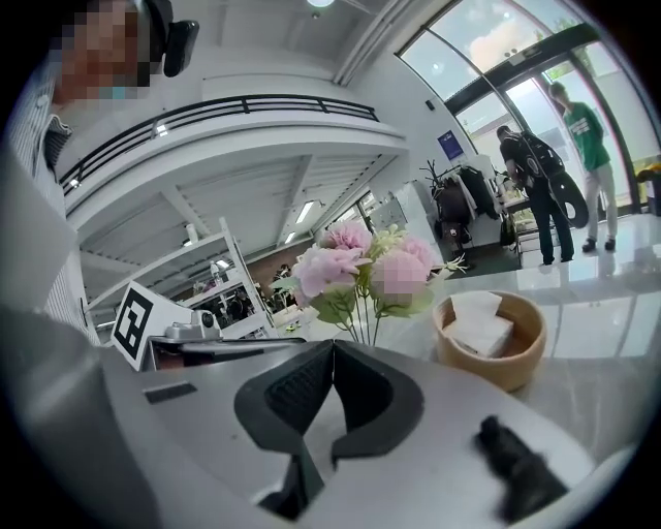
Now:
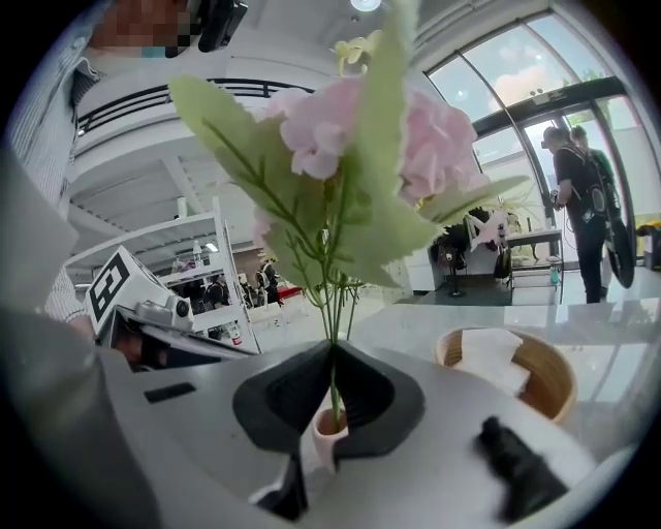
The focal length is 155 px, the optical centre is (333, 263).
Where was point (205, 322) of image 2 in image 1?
[234, 332]
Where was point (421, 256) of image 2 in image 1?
[427, 236]
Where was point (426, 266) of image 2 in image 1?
[432, 244]
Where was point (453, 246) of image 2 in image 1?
[456, 221]
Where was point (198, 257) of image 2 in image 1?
[217, 276]
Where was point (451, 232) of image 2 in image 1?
[450, 208]
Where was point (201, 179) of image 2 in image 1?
[201, 201]
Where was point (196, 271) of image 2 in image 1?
[217, 288]
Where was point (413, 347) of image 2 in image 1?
[422, 319]
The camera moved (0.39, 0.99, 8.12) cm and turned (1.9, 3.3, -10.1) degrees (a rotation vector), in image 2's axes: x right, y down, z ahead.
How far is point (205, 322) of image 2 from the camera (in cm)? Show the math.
Same point in image 1: (234, 332)
Lens distortion: too large to triangulate
Depth by eye ~ 103.0 cm
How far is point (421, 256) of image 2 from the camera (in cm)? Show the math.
Same point in image 1: (427, 236)
Lens distortion: too large to triangulate
Depth by eye ~ 259.3 cm
